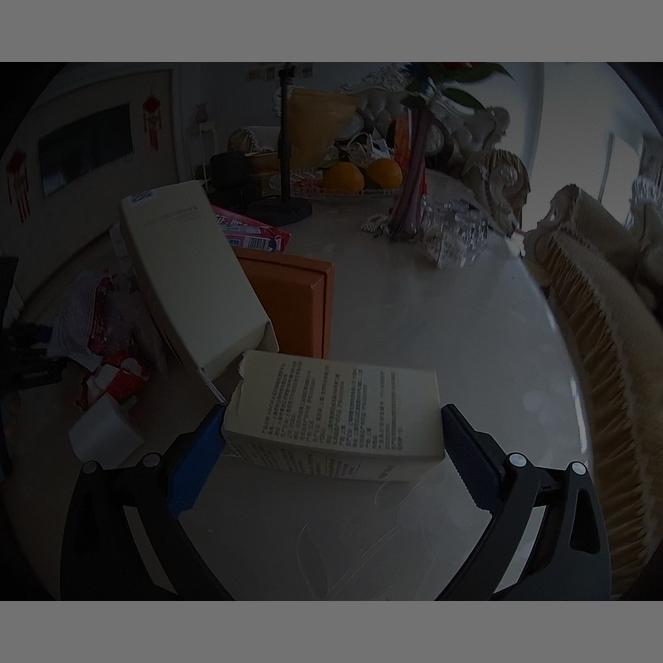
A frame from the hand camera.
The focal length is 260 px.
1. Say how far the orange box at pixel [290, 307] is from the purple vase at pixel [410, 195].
27.4 centimeters
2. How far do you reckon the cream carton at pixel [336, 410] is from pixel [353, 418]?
0.8 centimeters
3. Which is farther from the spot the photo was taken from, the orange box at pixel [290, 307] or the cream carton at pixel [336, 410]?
The orange box
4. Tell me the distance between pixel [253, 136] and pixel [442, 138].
111.5 centimeters
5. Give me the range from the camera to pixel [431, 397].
10.8 centimeters
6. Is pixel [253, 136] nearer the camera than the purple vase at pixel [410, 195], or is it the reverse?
The purple vase at pixel [410, 195]
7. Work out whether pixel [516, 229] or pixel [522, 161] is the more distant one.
Pixel [516, 229]
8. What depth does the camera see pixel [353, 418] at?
10.0 centimeters
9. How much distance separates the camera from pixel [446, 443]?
9.7 centimeters
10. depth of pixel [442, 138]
109.6 centimeters
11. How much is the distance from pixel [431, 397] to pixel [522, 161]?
133.1 centimeters
